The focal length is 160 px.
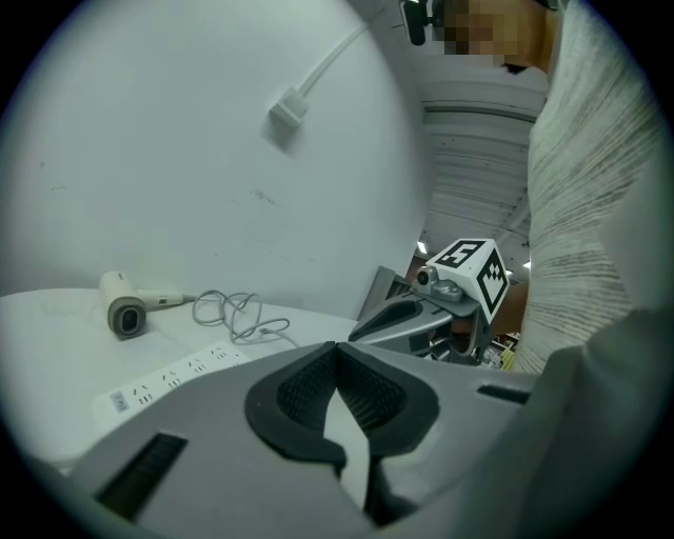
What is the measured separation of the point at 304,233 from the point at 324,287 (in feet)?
1.00

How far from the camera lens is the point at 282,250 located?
511 millimetres

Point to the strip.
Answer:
[178,374]

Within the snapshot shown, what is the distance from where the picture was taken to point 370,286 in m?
1.19

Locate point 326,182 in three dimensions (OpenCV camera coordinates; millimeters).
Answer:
(-34, -318, 548)

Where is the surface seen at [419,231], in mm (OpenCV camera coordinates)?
(1069, -474, 1873)

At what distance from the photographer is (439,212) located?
261.2 cm

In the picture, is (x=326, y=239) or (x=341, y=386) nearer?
(x=341, y=386)

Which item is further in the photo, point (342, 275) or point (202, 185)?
point (342, 275)

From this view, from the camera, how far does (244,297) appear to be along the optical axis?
450mm

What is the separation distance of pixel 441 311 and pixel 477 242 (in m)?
0.09

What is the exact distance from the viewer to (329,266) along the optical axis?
2.394 ft

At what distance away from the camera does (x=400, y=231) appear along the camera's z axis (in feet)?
4.31

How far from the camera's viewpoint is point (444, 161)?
1560 millimetres

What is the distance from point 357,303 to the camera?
112.4 centimetres

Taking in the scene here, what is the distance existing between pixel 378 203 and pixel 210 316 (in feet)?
3.05

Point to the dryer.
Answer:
(124, 311)

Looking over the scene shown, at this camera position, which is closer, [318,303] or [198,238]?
[198,238]

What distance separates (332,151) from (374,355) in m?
0.64
